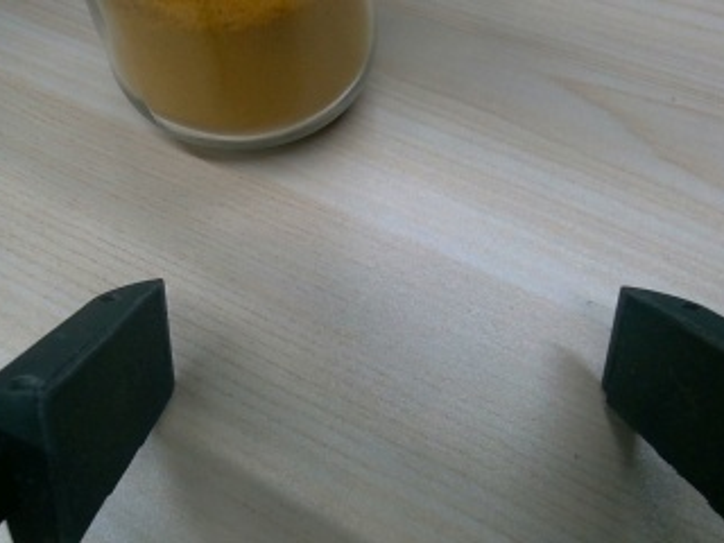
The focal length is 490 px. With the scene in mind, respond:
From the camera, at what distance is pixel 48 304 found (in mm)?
143

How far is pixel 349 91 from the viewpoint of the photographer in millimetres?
168

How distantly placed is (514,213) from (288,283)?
0.08 meters

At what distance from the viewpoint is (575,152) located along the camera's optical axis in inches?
6.92

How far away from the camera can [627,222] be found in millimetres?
163

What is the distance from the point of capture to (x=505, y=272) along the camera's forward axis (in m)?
0.15

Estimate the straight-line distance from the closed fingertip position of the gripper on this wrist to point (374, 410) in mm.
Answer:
37

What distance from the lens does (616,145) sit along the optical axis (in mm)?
178

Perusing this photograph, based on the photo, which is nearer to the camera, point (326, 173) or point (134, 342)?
point (134, 342)

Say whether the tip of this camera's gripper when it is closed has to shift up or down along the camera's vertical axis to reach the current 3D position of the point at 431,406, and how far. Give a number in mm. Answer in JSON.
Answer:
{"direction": "down", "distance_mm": 30}

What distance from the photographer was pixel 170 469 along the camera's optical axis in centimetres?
12.5

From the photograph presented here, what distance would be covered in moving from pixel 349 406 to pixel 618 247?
3.87 inches

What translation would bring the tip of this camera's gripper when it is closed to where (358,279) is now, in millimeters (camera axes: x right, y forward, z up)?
(-5, 38, 4)

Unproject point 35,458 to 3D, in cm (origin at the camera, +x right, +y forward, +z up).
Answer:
(-4.1, 6.0, -2.4)

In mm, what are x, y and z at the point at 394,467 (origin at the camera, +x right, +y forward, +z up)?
(8, 127, -50)

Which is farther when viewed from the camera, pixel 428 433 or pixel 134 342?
pixel 428 433

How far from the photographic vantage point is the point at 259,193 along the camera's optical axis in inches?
6.46

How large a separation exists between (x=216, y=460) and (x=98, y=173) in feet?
0.35

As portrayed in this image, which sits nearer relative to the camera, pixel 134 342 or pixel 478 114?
pixel 134 342

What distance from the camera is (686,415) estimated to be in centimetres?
8.3

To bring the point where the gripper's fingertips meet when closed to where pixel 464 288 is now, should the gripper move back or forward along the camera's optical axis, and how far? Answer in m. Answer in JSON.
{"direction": "forward", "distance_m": 0.037}

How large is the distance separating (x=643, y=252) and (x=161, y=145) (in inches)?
6.50

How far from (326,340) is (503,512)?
0.06 metres

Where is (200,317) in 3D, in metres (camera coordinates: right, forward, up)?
(-0.048, 0.143, -0.014)

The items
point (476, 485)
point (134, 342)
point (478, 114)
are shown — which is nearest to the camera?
point (134, 342)

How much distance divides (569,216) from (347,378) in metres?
0.09

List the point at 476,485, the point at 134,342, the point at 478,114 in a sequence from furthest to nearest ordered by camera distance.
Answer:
1. the point at 478,114
2. the point at 476,485
3. the point at 134,342
